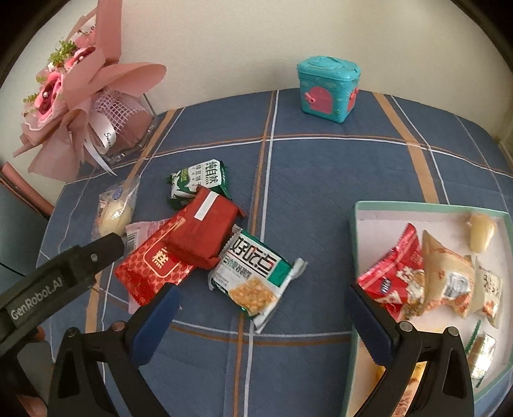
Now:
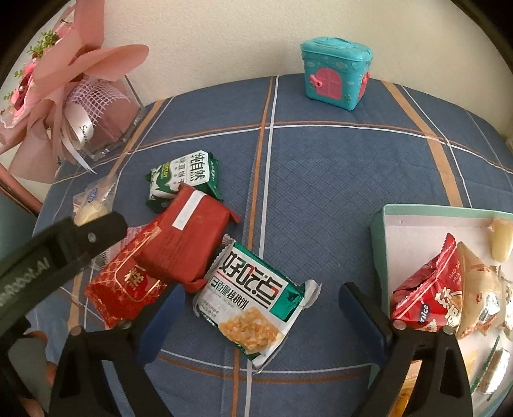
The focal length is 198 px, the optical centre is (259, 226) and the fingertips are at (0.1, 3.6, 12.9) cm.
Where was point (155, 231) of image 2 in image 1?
[181, 221]
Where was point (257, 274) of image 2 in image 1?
[258, 252]
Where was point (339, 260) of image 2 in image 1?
[321, 244]
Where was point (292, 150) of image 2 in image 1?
[287, 159]
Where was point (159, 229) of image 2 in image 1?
[184, 220]
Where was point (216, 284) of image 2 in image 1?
[227, 261]
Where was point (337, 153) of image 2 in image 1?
[324, 161]
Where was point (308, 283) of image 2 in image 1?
[297, 261]
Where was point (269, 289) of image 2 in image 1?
[267, 263]
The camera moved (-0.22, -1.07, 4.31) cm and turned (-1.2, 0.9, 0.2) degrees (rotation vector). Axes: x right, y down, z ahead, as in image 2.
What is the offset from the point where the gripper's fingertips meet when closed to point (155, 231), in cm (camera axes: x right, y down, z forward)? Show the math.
Match in image 1: (181, 221)
Lens distortion: too large to triangulate
Estimated depth ≈ 11.4 cm
Right of the camera ≈ -6.7 cm
Down from the camera ≈ 0.3 cm
Offset = (right, down, depth) - fingertips = (-6.7, 0.3, 11.4) - (0.1, 3.6, 12.9) = (-6.8, -3.3, -1.5) cm
Is that point where the fingertips would close? no
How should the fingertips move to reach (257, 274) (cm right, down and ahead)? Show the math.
Match in image 1: (258, 252)
Lens distortion: small
Corrected for the turn = (258, 252) rotated by (1.2, -0.9, -0.2) degrees = (255, 248)
Disparity in y = 248 - 274 = -26 px
Pixels from centre = 248 - 226 = 22 px
Depth = (focal length * move down - pixels from centre * move ahead) / disparity = (198 * (-1.07) - 22 * 4.31) / (-26) = (-211.86 - 94.82) / (-26) = -306.68 / (-26) = 11.8 cm
Right of the camera = (x - centre x) * depth / focal length = (257 - 259) * 11.8 / 198 = -0.1 cm
Down from the camera = (y - centre y) * depth / focal length = (274 - 226) * 11.8 / 198 = 2.9 cm
Offset = (right, down, depth) - fingertips = (-0.1, 2.9, 11.8) - (0.1, 3.6, 12.9) = (-0.2, -0.7, -1.1) cm
Is that point where the fingertips would close? yes
